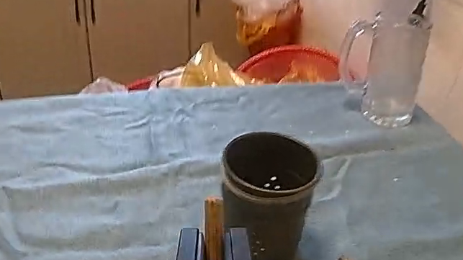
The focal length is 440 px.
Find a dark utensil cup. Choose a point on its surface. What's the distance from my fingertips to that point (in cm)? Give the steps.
Where the fingertips would meet: at (214, 242), depth ≈ 13.1 cm
Dark utensil cup: at (271, 175), depth ≈ 38.9 cm
Forward = object depth - fingertip depth = 38.9 - 13.1 = 25.8 cm
Right of the fingertips ≈ 5.1 cm
Down from the fingertips ≈ 0.8 cm
Straight-line distance = sqrt(forward^2 + right^2 + down^2) = sqrt(25.8^2 + 5.1^2 + 0.8^2) = 26.3 cm
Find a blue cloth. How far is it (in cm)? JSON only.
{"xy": [47, 207], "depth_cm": 43.4}
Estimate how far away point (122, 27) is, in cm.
151.3
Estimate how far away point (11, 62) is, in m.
1.49
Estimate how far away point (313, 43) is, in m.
1.34
